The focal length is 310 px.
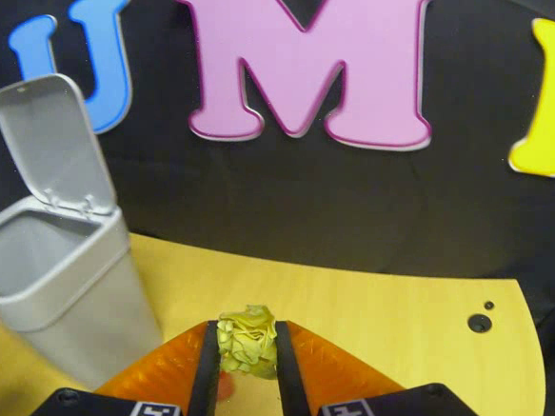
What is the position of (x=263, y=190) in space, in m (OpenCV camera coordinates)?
(-0.025, -0.034, 0.541)

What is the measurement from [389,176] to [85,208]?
0.453 m

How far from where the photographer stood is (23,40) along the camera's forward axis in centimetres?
35.5

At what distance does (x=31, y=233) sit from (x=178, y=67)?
38.1cm

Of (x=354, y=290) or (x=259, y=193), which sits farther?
(x=354, y=290)

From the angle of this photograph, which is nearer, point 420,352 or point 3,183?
point 420,352

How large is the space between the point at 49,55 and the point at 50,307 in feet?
1.703

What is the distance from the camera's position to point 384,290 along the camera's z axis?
0.607 meters

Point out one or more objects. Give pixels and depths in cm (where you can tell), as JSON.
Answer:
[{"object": "pop can", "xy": [226, 387]}, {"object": "worktop", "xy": [382, 312], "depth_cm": 55.1}, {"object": "garbage bin", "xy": [59, 292], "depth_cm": 23.3}, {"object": "lid", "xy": [54, 145], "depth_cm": 28.7}, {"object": "crumpled paper", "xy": [247, 341], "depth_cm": 11.9}]

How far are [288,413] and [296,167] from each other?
447mm

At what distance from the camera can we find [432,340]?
476 millimetres

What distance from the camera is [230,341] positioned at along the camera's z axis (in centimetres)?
12.0

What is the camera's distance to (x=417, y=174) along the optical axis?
456 mm

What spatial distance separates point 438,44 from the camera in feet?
1.035

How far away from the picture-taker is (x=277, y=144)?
0.469m

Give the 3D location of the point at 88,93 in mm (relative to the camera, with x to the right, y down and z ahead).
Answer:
(-343, -241, 446)

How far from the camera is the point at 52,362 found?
24.1 centimetres

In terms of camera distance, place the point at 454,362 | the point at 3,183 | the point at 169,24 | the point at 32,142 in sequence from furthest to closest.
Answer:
the point at 3,183, the point at 454,362, the point at 169,24, the point at 32,142
